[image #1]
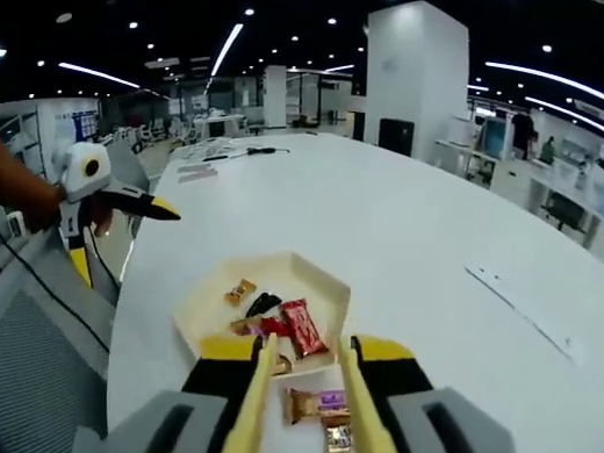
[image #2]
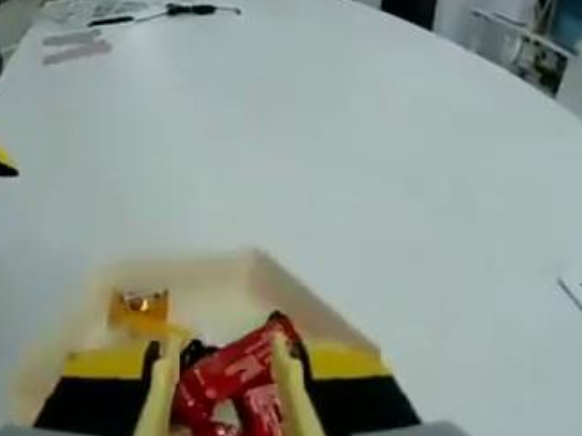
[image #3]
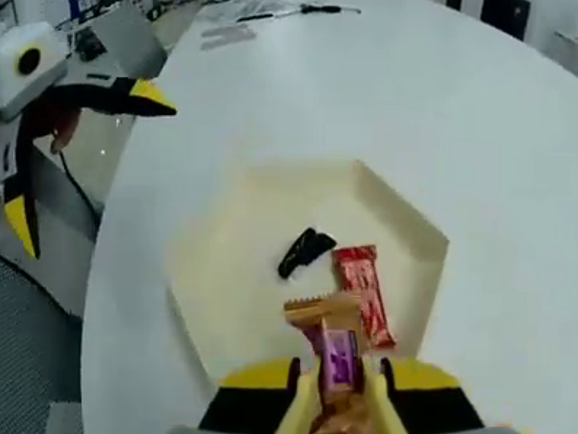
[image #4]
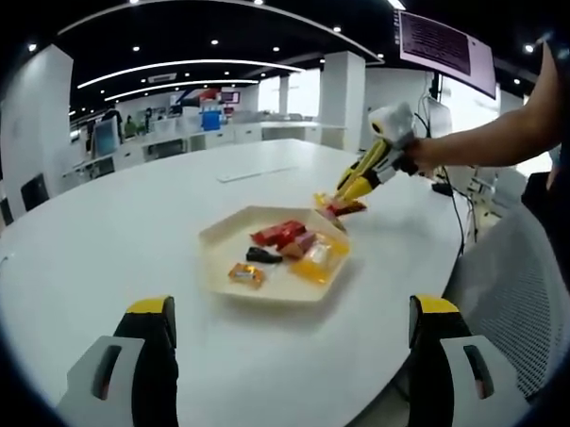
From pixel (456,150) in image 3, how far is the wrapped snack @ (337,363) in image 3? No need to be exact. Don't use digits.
Thirty-one centimetres

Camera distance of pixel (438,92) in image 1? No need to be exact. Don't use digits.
Two hundred twenty-eight centimetres

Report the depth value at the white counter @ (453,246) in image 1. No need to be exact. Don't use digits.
Forty-four centimetres

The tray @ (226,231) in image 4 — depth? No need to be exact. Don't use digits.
Thirty-one centimetres

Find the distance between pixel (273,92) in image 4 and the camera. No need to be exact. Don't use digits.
Five hundred seventy-seven centimetres

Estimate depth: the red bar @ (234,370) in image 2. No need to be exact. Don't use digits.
Twenty centimetres

